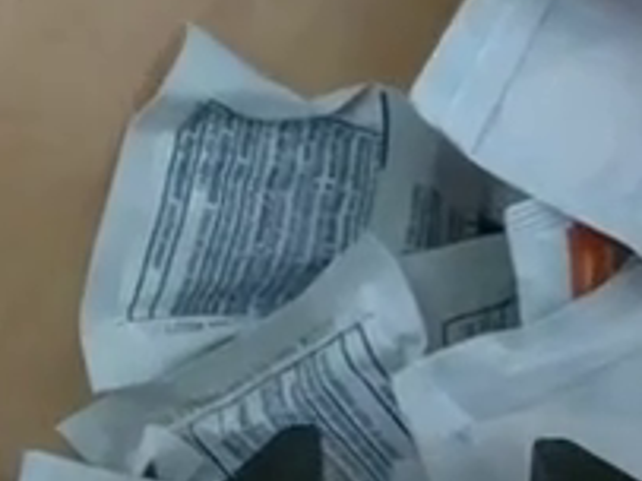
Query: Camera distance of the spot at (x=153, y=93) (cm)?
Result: Approximately 12.7 cm
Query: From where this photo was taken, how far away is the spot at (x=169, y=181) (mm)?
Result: Approximately 127 mm
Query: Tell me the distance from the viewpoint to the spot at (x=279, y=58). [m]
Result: Approximately 0.132 m
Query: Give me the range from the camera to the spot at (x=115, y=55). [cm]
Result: Approximately 12.4 cm
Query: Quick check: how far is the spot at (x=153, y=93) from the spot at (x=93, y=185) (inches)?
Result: Approximately 0.5 in
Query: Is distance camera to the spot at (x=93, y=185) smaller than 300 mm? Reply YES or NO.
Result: YES
